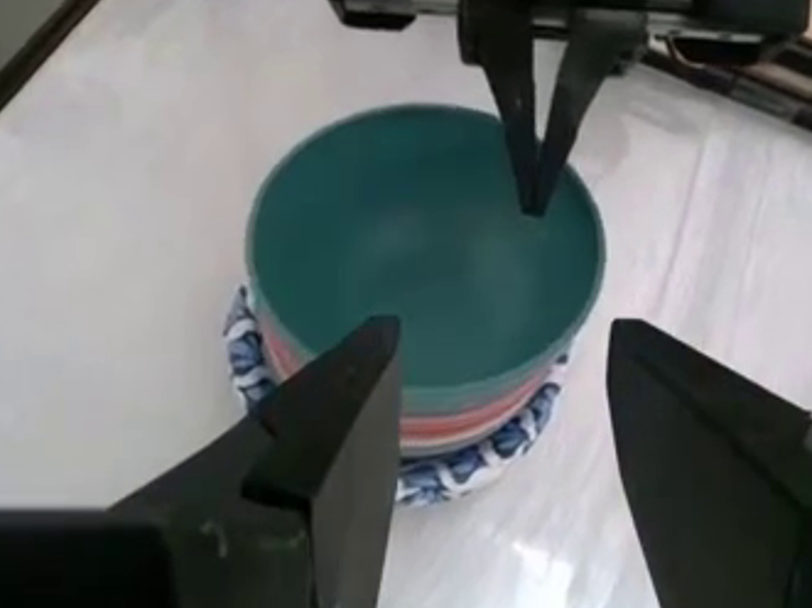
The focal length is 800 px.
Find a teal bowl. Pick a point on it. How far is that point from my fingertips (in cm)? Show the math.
Where the fingertips would meet: pixel (503, 352), depth ≈ 10.9 cm
Teal bowl: pixel (418, 251), depth ≈ 40.5 cm
Forward = object depth − fingertip depth = 40.5 − 10.9 = 29.6 cm
Right of the fingertips ≈ -1.5 cm
Down from the fingertips ≈ -0.1 cm
Total distance = √(forward² + right² + down²) = √(29.6² + (-1.5)² + (-0.1)²) = 29.6 cm
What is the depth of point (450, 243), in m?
0.41
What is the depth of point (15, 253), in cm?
53.5
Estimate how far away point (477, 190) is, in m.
0.41
